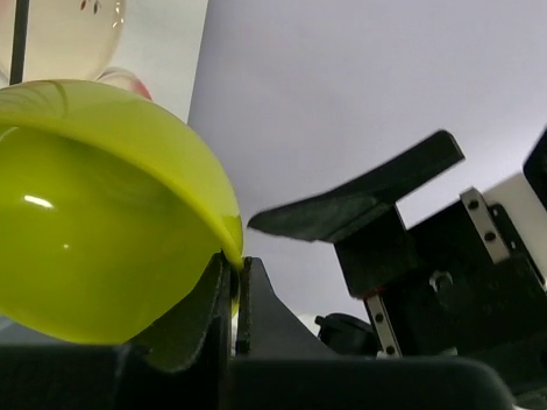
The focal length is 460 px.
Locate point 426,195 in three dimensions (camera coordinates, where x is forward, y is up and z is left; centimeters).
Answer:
(77.5, 1.7, -25.7)

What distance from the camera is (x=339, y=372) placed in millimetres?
32

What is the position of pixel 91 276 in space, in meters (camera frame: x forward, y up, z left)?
(0.194, -0.031, 0.079)

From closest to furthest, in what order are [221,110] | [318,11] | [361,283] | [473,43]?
[361,283]
[473,43]
[318,11]
[221,110]

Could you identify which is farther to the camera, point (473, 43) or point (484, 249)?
point (473, 43)

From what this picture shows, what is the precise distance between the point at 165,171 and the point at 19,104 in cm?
4.2

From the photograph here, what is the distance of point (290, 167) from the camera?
0.835m

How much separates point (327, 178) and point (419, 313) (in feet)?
1.860

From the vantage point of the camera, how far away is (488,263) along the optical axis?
0.800ft

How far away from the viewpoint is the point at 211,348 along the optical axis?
0.074 metres

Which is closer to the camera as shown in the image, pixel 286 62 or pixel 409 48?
pixel 409 48

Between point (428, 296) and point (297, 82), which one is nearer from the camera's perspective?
point (428, 296)

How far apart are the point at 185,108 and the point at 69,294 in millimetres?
651

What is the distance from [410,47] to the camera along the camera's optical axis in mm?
730

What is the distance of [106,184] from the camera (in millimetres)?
191

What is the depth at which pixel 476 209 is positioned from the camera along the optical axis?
0.829ft

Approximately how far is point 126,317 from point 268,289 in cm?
10.3

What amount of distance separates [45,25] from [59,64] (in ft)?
0.147

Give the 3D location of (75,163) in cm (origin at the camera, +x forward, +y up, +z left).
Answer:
(18.3, 1.7, 8.1)

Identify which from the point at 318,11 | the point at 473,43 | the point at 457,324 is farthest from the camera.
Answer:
the point at 318,11

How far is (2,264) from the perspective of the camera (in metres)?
0.172

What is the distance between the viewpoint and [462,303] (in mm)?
237

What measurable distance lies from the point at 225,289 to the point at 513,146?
727 mm
